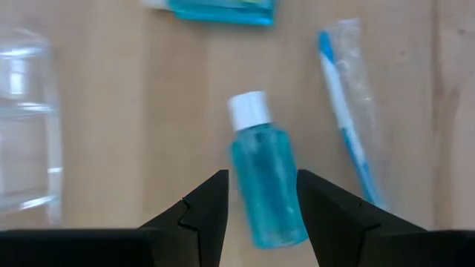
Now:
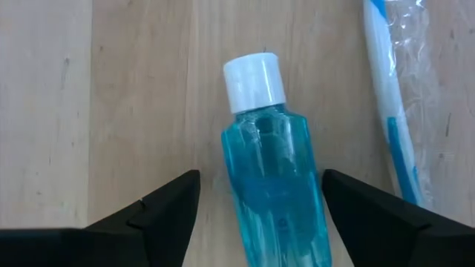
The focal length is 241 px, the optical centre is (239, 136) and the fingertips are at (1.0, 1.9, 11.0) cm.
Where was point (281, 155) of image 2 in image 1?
[268, 157]
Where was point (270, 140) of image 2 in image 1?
[262, 149]
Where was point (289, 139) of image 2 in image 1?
[273, 146]
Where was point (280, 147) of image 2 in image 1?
[267, 152]
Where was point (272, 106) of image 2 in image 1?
[261, 125]
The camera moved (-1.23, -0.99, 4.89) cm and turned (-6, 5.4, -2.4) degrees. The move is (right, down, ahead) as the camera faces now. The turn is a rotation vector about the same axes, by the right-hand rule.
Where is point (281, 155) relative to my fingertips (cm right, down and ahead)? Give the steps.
In image 1: (268, 157)
Lens distortion: small
With the camera's turn undone = (268, 157) rotated by (6, -5.4, 2.4) degrees = (245, 132)
Parallax in x = 245 − 281 = -36 px
Pixels from centre = 245 − 239 = 6 px
Depth = (focal length × move right − pixels from centre × move ahead) ÷ parallax = (241 × (-1.23) − 6 × 4.89) ÷ (-36) = (-296.43 − 29.34) ÷ (-36) = -325.77 ÷ (-36) = 9.0 cm
Right of the camera = (x − centre x) × depth ÷ focal length = (281 − 239) × 9.0 ÷ 241 = 1.6 cm
Down from the camera = (y − centre y) × depth ÷ focal length = (155 − 136) × 9.0 ÷ 241 = 0.7 cm
From the fingertips = (right, down, depth) − fingertips = (1.6, 0.7, 9.0) − (1.0, 1.9, 11.0) = (0.6, -1.2, -2.0) cm
Between the fingers? maybe
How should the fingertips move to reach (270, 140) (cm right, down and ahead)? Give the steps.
In image 1: (262, 149)
Lens distortion: small
With the camera's turn undone = (262, 149) rotated by (6, -5.4, 2.4) degrees = (239, 124)
Parallax in x = 239 − 270 = -31 px
Pixels from centre = 239 − 239 = 0 px
Depth = (focal length × move right − pixels from centre × move ahead) ÷ parallax = (241 × (-1.23) − 0 × 4.89) ÷ (-31) = (-296.43 − 0) ÷ (-31) = -296.43 ÷ (-31) = 9.6 cm
Right of the camera = (x − centre x) × depth ÷ focal length = (270 − 239) × 9.6 ÷ 241 = 1.2 cm
Down from the camera = (y − centre y) × depth ÷ focal length = (140 − 136) × 9.6 ÷ 241 = 0.2 cm
From the fingertips = (right, down, depth) − fingertips = (1.2, 0.2, 9.6) − (1.0, 1.9, 11.0) = (0.2, -1.7, -1.4) cm
Between the fingers? no
